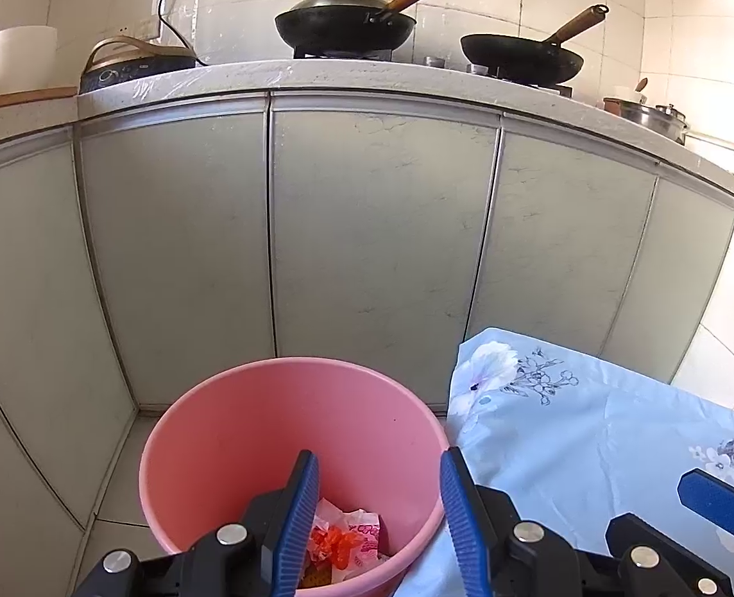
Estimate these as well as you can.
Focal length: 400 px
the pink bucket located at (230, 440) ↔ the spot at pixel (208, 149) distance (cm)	50.0
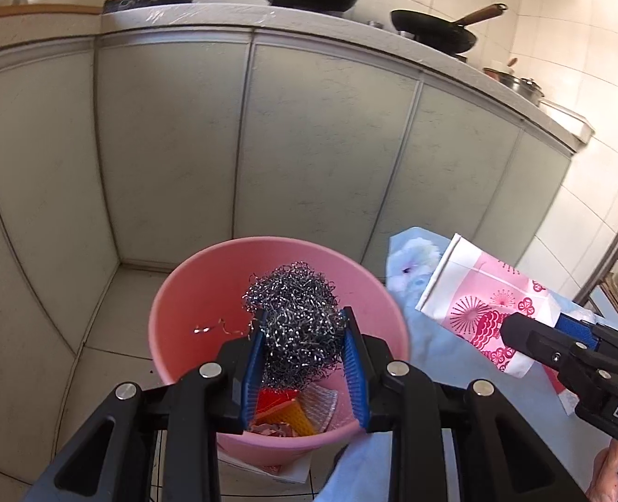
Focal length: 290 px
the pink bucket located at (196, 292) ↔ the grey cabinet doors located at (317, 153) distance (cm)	49.0
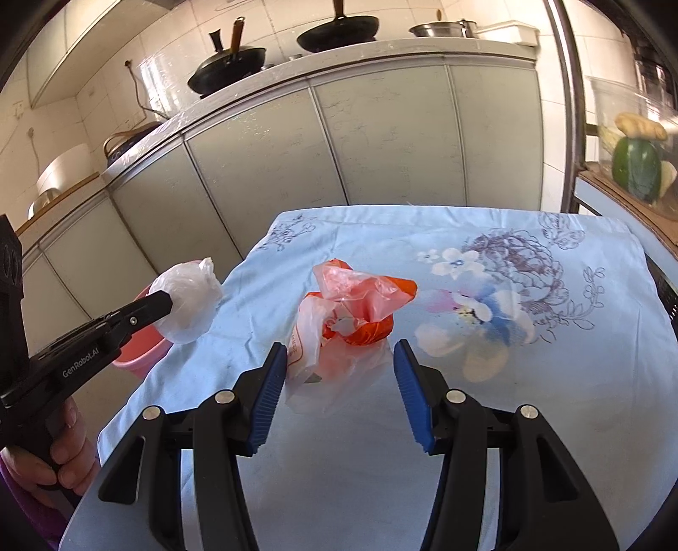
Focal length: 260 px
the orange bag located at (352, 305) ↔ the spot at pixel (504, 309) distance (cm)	14.9
